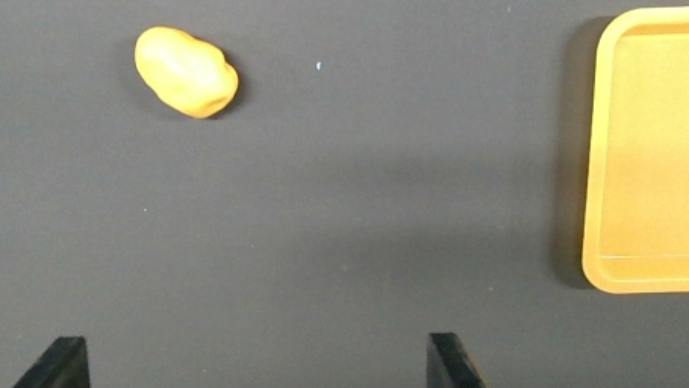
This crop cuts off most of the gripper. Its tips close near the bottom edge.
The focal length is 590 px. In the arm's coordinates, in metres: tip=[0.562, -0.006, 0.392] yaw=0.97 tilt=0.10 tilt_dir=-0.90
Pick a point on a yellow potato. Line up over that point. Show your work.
Yellow potato: at (187, 70)
Spot straight below the gripper: (299, 139)
Offset right in the picture ≈ -0.092 m
Offset up in the picture ≈ 0.069 m
Picture right, in the arm's axes = (cos(yaw), sin(yaw)) = (cos(0.97), sin(0.97)) = (0.565, 0.825)
Picture up, in the arm's axes = (-sin(yaw), cos(yaw)) = (-0.825, 0.565)
Move = offset right × picture right + offset up × picture up = -0.092 × (0.565, 0.825) + 0.069 × (-0.825, 0.565) = (-0.109, -0.037) m
Target = tip + move = (0.562, -0.006) + (-0.109, -0.037) = (0.453, -0.043) m
Distance to move = √((-0.109)² + (-0.037)²) = 0.115 m
Lined up before moving (within 0.02 m)? 0.115 ≥ 0.02, so no
